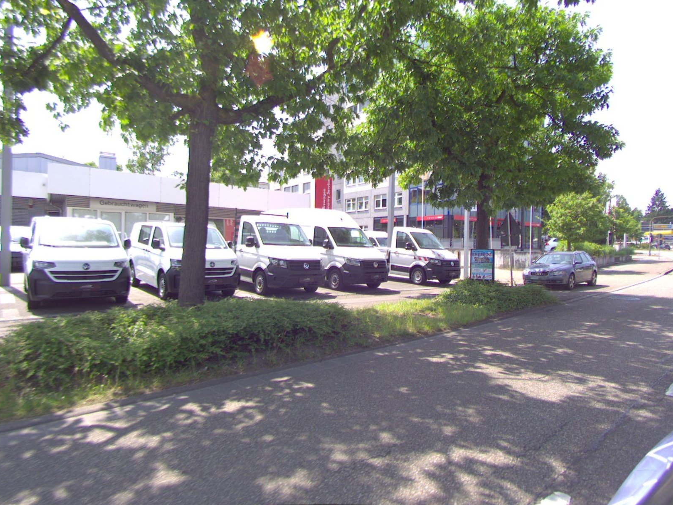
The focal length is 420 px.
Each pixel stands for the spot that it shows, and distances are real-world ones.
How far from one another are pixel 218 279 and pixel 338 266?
177 inches

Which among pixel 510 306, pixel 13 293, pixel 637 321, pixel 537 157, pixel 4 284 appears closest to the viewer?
pixel 637 321

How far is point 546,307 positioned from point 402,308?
14.2 feet

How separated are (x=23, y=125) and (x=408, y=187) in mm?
12956

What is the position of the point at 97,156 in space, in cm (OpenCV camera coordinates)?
(-1304, -502, 2243)

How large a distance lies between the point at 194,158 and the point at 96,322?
277cm

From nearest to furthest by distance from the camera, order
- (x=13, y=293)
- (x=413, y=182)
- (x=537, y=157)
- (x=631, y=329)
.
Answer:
1. (x=631, y=329)
2. (x=13, y=293)
3. (x=537, y=157)
4. (x=413, y=182)

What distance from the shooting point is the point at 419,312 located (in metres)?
9.51

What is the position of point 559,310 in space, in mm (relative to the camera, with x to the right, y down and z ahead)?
(5632, 1411, 10733)

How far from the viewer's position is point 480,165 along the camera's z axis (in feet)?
37.3

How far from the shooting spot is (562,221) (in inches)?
1095

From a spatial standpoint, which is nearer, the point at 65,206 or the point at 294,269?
the point at 294,269

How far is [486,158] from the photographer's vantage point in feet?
38.6

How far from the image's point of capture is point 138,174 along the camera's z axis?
59.9ft

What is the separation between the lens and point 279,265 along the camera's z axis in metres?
11.8

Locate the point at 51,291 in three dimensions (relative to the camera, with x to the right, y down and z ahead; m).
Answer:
(-5.78, 0.75, 8.33)

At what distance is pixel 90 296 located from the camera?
8717mm

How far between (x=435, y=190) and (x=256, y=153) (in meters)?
5.48

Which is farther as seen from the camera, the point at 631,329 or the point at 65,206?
the point at 65,206

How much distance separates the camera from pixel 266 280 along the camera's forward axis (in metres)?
11.9

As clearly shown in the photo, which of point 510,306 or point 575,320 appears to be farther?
point 510,306

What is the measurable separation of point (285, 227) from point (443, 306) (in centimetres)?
632

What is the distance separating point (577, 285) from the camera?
17494 millimetres
